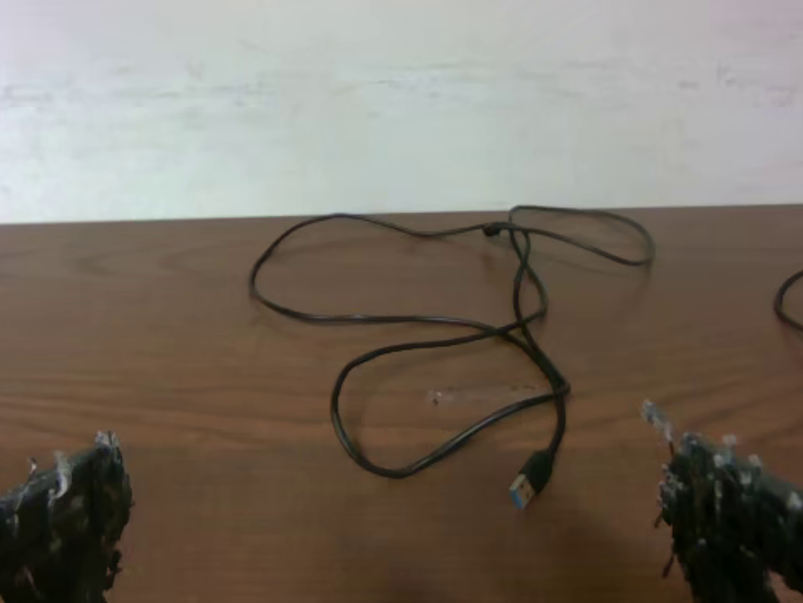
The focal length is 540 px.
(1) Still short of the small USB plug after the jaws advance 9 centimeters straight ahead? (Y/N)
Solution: Y
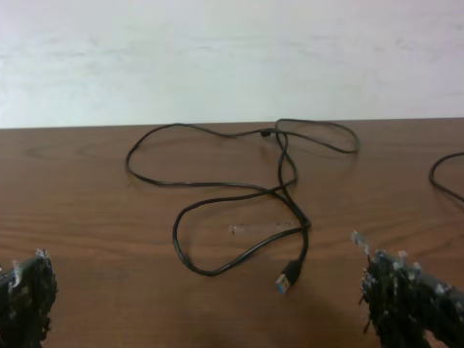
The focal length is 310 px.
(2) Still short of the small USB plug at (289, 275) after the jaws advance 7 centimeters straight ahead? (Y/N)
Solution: Y
